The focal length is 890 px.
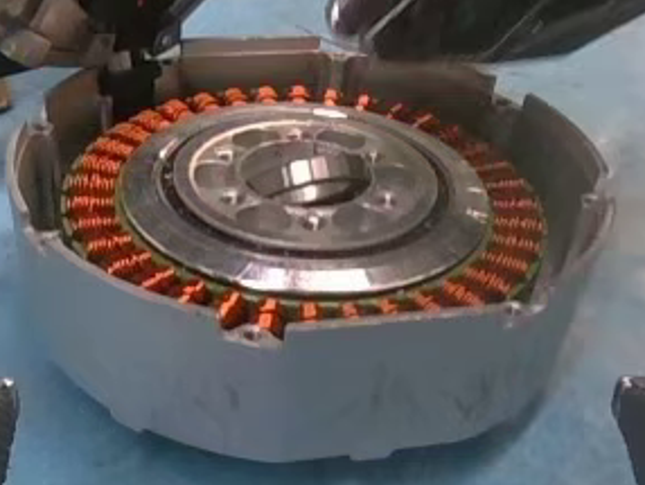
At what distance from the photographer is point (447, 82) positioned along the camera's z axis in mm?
175

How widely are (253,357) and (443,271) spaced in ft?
0.114

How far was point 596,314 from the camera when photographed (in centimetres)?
17.5

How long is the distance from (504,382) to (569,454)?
2.6 cm

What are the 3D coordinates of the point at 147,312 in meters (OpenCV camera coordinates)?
(-0.022, 0.009, 0.112)

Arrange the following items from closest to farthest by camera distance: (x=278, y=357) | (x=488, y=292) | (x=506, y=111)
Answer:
(x=278, y=357) → (x=488, y=292) → (x=506, y=111)

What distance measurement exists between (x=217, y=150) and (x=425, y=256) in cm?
4.1

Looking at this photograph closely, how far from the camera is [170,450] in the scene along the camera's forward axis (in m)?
0.133

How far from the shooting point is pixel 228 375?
0.114 meters

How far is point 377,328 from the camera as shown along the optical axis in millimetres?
111

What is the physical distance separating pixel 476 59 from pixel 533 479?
0.215ft

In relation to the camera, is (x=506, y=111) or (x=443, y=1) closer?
(x=443, y=1)

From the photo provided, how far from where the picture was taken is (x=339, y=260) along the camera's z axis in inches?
5.19

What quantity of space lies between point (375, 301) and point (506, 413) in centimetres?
2.6

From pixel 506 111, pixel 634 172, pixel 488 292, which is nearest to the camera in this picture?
pixel 488 292

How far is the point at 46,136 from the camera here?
14.8 centimetres

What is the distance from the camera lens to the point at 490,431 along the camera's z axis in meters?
0.144

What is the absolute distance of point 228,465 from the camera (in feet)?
0.433

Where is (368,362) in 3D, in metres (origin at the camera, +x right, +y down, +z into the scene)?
(0.006, 0.015, 0.115)

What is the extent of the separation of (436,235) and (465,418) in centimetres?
2.8

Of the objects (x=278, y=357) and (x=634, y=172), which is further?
(x=634, y=172)

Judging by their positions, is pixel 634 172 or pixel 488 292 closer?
pixel 488 292

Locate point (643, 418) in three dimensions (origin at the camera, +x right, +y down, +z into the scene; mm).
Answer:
(35, 19, 99)
